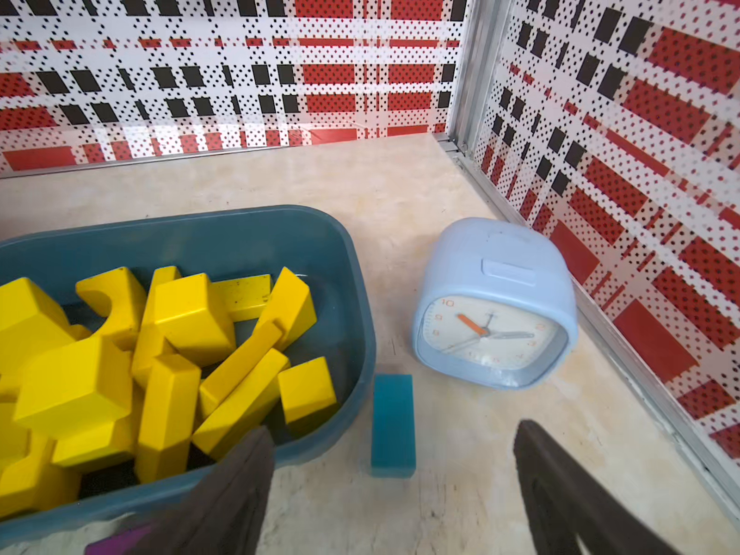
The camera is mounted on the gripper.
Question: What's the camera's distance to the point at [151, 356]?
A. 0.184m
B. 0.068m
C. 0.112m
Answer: A.

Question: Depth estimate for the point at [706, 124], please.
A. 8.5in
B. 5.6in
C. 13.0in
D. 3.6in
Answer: A.

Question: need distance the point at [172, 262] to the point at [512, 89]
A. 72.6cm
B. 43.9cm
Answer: B.

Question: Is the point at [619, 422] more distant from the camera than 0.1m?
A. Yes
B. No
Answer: A.

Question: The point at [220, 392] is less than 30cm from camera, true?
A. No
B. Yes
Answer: B.

